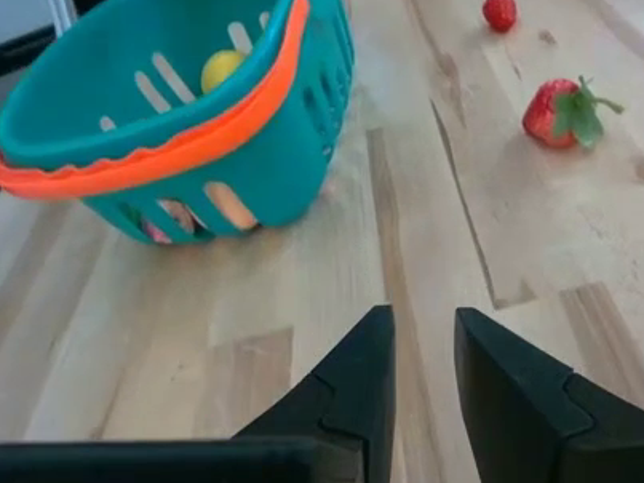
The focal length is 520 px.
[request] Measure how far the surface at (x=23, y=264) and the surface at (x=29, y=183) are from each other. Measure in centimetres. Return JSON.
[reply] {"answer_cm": 15.4}
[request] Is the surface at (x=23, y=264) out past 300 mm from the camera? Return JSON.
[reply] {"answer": true}
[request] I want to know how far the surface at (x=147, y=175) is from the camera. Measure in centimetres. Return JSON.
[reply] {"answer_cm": 22.5}
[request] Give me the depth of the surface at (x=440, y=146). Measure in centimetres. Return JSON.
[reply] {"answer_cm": 29.1}
